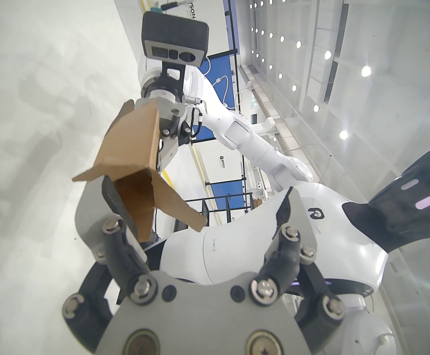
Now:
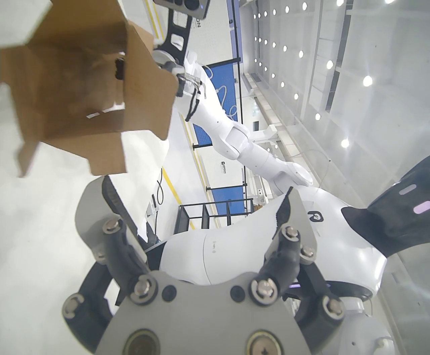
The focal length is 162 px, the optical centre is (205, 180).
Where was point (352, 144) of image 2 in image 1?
[351, 135]
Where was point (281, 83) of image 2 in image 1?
[278, 75]
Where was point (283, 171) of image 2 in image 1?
[282, 164]
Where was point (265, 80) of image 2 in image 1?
[263, 72]
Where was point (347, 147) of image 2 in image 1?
[346, 138]
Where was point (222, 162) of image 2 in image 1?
[221, 157]
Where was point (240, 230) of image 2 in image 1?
[240, 227]
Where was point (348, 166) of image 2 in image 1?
[346, 158]
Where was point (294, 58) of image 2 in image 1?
[291, 49]
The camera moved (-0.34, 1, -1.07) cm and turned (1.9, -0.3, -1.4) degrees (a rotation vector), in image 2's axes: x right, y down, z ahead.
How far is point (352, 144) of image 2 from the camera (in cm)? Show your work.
Same point in image 1: (351, 135)
Lens distortion: too large to triangulate
Estimated depth ≈ 344.9 cm
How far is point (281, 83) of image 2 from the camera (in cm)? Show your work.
Same point in image 1: (278, 75)
Lens distortion: small
Without the rotation = (278, 75) rotated by (-1.9, 0.3, 1.4) degrees = (280, 84)
Parallax in x = 280 - 281 = -1 px, too small to triangulate
Estimated depth ≈ 553.0 cm
